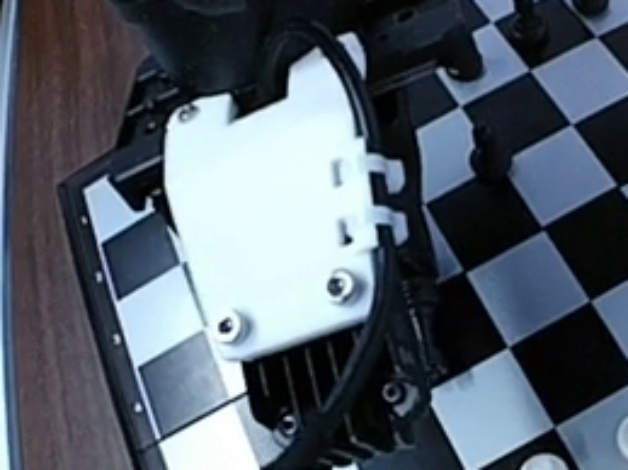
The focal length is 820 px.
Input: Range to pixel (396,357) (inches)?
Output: about 6.4 inches
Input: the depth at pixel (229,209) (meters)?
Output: about 0.176 meters
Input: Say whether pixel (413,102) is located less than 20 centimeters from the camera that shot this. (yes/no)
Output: no
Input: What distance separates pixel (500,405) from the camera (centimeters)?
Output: about 25.7 centimeters
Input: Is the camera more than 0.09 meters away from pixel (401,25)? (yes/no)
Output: yes
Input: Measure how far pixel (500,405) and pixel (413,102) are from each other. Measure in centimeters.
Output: about 12.8 centimeters
